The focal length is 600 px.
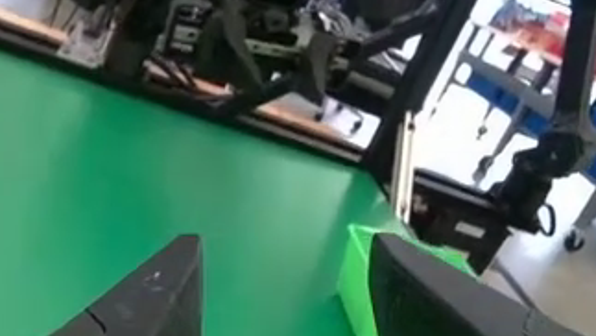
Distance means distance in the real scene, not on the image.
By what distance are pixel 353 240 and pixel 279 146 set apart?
326mm

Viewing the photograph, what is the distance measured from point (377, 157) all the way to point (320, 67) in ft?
1.122

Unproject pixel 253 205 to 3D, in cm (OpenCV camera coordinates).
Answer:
(-4.6, 3.7, 59.1)

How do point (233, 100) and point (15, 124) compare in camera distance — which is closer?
point (15, 124)

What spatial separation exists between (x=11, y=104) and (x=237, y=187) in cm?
24.0

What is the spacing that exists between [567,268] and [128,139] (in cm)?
316.7

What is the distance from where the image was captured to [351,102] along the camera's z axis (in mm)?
1073

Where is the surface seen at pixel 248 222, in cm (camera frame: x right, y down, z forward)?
(-4.8, 5.1, 55.7)

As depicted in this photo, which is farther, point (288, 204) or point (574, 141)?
point (574, 141)

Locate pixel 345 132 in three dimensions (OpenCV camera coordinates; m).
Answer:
(0.070, -0.055, 0.933)

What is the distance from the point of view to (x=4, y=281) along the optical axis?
1.144 ft

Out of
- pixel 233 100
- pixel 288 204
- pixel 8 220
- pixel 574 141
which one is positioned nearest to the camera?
pixel 8 220

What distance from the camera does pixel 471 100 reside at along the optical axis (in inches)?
185.12

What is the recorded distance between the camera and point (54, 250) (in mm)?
398

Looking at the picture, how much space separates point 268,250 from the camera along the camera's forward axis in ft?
1.727

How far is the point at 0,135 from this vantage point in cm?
50.0

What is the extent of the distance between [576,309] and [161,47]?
2801mm

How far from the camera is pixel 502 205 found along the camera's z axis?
3.006 feet

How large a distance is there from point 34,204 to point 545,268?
310.6cm

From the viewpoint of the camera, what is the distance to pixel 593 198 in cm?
377.7

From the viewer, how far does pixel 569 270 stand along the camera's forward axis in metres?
3.280

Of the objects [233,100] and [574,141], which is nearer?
[233,100]

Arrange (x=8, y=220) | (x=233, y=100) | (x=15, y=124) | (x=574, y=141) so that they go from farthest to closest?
(x=574, y=141) → (x=233, y=100) → (x=15, y=124) → (x=8, y=220)
